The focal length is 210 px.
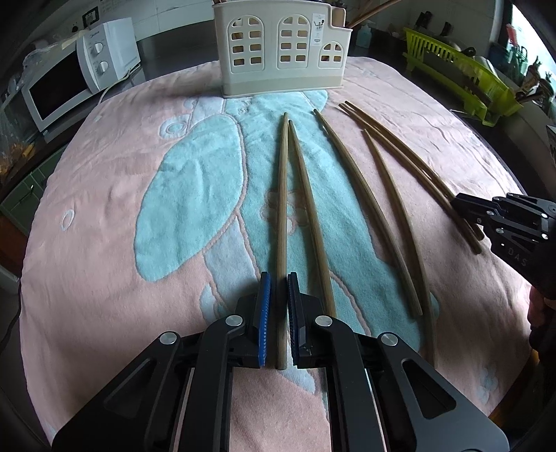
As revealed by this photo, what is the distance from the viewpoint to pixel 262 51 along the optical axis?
20.8 cm

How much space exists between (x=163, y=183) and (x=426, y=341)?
0.790 ft

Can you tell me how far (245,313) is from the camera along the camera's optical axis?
82 millimetres

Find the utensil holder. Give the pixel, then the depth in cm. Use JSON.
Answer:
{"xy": [283, 48], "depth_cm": 20.9}

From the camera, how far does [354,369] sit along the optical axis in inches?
1.92

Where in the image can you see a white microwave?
(70, 80)

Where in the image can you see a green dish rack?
(462, 72)

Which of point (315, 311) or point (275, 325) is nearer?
point (315, 311)

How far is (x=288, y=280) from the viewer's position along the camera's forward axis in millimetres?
116

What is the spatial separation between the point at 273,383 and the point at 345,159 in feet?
0.607

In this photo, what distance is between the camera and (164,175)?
0.173 m

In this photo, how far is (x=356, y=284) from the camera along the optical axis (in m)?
0.129

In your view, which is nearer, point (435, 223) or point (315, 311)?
point (315, 311)

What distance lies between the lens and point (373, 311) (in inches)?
4.67

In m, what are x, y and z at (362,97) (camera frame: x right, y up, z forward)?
(0.128, 0.197, 0.272)

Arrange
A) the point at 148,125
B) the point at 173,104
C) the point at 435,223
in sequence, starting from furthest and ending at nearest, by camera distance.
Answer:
1. the point at 173,104
2. the point at 148,125
3. the point at 435,223

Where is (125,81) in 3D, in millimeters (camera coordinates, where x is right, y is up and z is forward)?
(-493, 458, 429)

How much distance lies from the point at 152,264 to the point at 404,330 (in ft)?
0.579

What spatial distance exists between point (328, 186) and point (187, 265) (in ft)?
0.400

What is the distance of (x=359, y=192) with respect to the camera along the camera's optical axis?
16.8 centimetres
